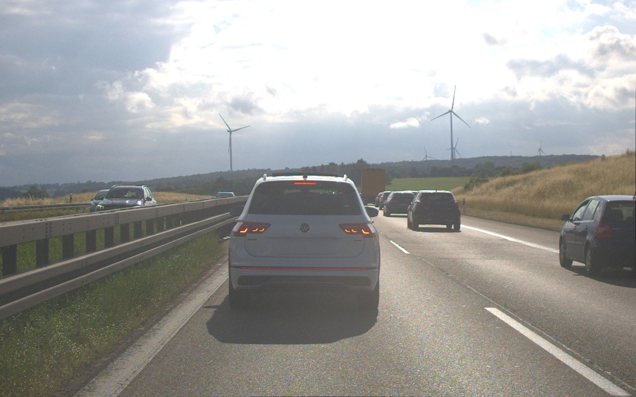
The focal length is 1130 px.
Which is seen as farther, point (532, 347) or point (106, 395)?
point (532, 347)

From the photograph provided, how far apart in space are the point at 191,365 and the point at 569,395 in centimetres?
318

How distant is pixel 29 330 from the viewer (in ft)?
31.6

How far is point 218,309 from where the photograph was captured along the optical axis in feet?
45.6

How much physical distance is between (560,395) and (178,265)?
9.92 metres

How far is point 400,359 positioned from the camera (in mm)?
10050

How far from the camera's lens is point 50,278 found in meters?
10.1

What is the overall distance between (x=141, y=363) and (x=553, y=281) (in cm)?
1061

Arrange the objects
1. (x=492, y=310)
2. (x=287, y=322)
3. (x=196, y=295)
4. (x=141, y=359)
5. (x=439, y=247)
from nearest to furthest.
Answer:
(x=141, y=359) < (x=287, y=322) < (x=492, y=310) < (x=196, y=295) < (x=439, y=247)

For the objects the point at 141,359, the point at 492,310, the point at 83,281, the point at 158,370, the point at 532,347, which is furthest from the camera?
the point at 492,310

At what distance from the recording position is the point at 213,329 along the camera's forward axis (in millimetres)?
12028

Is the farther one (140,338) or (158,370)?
(140,338)

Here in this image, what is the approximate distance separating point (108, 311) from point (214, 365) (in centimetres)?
218

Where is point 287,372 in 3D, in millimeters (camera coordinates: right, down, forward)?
(-231, 1444, 9246)

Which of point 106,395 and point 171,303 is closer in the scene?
point 106,395

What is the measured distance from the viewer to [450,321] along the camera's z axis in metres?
12.9

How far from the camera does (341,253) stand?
1274 centimetres

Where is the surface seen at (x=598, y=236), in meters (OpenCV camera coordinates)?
(4.95, 0.73, 19.87)

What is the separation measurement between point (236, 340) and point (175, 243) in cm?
819

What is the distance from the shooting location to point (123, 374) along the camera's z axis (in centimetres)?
929

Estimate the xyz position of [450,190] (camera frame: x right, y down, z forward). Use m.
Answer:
(4.80, -0.13, 40.68)

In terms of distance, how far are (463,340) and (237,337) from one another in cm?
235

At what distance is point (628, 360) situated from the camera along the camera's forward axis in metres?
10.2
